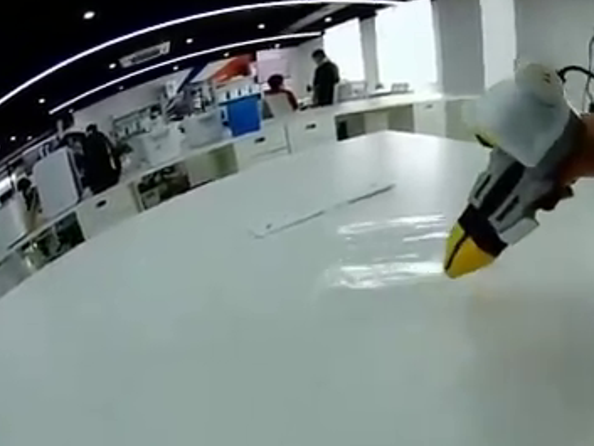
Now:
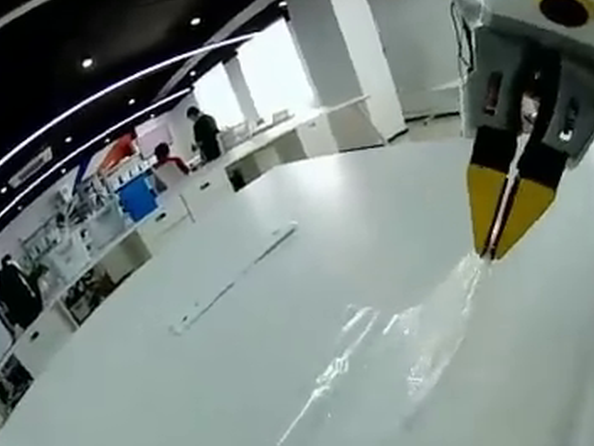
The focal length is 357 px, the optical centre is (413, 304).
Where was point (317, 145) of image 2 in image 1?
[427, 125]
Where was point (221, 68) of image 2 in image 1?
[356, 23]
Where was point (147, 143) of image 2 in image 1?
[264, 69]
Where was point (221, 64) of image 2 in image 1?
[357, 20]
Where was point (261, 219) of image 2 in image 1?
[355, 172]
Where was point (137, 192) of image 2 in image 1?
[243, 110]
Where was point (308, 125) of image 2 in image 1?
[425, 105]
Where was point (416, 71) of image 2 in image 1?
hidden
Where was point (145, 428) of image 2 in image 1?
[198, 300]
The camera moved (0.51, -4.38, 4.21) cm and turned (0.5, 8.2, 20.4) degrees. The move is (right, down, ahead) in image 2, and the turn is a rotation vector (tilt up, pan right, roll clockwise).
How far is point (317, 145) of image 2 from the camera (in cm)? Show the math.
Same point in image 1: (427, 125)
Lens distortion: too large to triangulate
Depth by eye ≈ 320.3 cm
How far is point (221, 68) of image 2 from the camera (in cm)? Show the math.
Same point in image 1: (356, 23)
Lens distortion: too large to triangulate
Depth by eye ≈ 430.4 cm
